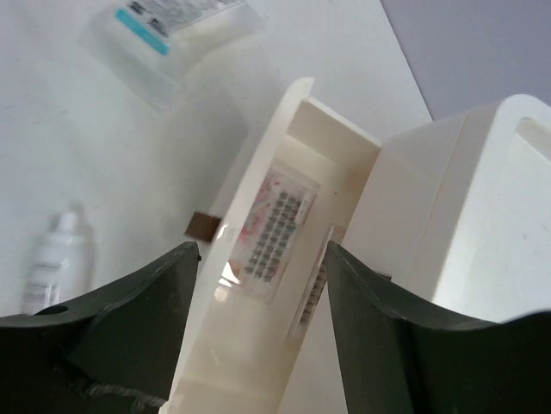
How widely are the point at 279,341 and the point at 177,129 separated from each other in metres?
0.24

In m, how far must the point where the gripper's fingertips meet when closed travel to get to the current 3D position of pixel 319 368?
0.12

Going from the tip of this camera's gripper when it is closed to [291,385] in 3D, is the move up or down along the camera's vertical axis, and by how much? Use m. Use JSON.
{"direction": "down", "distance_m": 0.110}

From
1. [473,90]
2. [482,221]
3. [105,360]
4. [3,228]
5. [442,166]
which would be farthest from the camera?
[473,90]

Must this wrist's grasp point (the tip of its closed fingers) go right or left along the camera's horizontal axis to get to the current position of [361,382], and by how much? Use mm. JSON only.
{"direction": "right", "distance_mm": 29}

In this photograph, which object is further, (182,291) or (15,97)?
(15,97)

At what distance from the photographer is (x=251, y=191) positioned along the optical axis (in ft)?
0.78

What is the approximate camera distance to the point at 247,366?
0.30 m

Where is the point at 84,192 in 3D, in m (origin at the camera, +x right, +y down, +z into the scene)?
(-0.187, -0.019, 0.328)

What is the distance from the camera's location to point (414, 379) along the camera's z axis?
0.197 feet

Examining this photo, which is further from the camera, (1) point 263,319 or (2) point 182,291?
(1) point 263,319

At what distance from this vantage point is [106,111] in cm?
33.8

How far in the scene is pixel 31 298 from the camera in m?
0.31

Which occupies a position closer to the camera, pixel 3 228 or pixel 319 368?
pixel 319 368

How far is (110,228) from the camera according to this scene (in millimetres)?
335

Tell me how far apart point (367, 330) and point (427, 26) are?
0.49 m

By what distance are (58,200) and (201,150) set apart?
149 mm

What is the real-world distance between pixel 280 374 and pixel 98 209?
0.24 m

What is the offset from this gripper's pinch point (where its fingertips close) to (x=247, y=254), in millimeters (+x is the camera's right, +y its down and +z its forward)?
(-19, 21, 156)

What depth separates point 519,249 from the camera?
20.6 cm

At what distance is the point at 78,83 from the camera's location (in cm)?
32.9

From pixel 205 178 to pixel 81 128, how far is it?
0.426ft

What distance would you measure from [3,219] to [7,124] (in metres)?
0.09

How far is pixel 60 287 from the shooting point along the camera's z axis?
286mm

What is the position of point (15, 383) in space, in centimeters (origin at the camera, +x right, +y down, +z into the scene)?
(-3.8, 2.5, 4.9)

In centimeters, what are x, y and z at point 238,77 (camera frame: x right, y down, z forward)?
(-4.4, -15.7, 39.1)

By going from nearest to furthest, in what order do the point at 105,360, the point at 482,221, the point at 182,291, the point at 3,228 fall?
the point at 105,360 < the point at 182,291 < the point at 482,221 < the point at 3,228
